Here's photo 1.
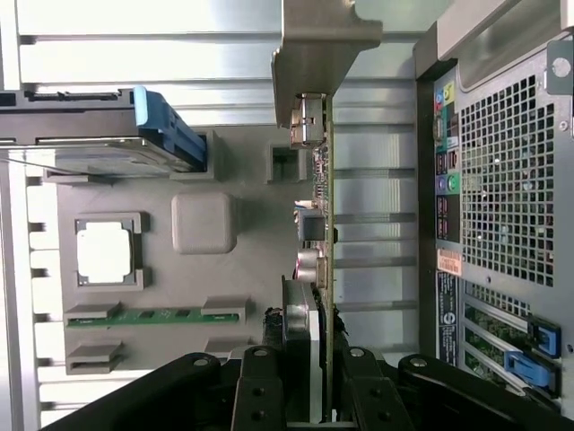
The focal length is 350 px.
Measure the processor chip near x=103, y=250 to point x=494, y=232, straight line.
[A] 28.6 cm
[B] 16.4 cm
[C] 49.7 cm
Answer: [A]
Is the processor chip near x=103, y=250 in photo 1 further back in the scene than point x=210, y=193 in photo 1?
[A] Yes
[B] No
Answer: [A]
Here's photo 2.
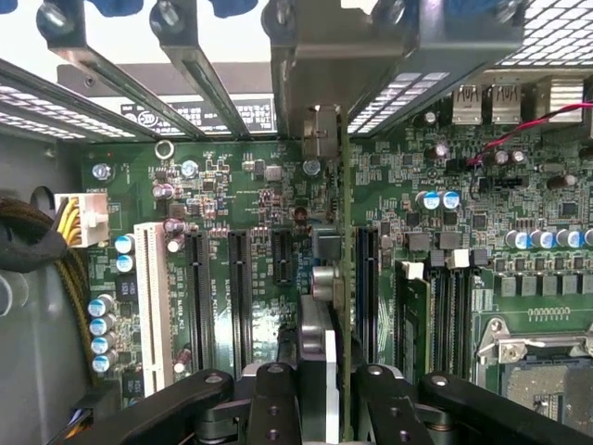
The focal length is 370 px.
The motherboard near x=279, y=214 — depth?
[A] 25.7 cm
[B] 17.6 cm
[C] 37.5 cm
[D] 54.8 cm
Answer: [B]
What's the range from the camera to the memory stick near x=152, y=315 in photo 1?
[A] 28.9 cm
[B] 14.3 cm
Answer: [A]
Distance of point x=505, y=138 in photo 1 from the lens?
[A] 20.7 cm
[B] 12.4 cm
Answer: [A]
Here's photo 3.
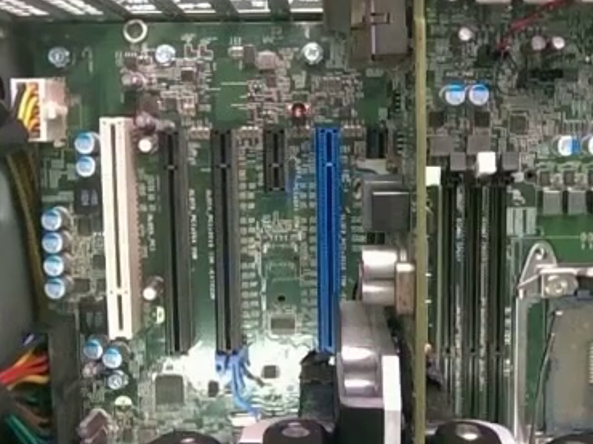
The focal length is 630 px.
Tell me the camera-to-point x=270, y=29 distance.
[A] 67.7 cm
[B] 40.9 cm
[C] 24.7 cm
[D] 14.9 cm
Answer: [C]
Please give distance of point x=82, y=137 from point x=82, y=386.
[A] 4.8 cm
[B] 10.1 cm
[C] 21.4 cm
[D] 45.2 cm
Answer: [B]
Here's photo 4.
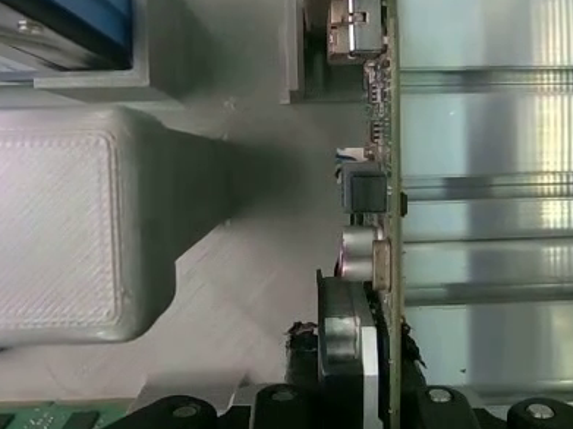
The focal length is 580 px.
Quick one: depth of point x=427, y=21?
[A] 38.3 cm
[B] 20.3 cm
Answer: [B]
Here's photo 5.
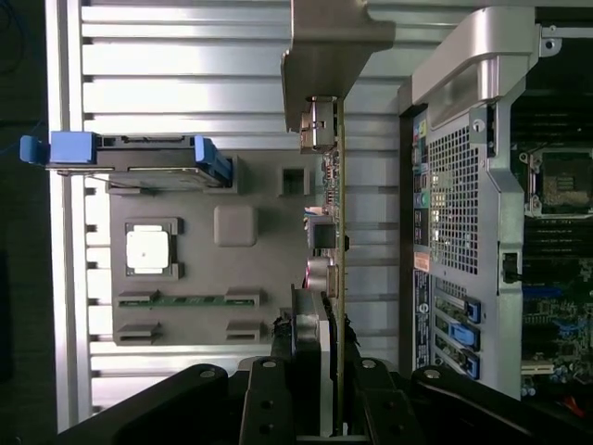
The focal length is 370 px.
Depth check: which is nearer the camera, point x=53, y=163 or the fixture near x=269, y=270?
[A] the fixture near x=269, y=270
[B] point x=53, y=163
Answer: [B]
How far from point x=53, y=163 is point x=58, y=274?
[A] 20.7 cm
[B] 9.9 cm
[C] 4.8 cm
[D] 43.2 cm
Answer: [A]
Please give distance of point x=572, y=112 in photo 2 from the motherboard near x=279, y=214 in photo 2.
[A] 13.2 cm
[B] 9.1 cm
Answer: [A]
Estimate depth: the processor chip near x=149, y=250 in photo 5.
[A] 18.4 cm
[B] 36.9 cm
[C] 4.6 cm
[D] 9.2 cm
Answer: [B]
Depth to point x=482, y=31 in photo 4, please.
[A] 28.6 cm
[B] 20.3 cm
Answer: [B]
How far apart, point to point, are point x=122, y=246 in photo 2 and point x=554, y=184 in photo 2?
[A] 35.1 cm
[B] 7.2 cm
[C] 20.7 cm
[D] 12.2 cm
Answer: [C]
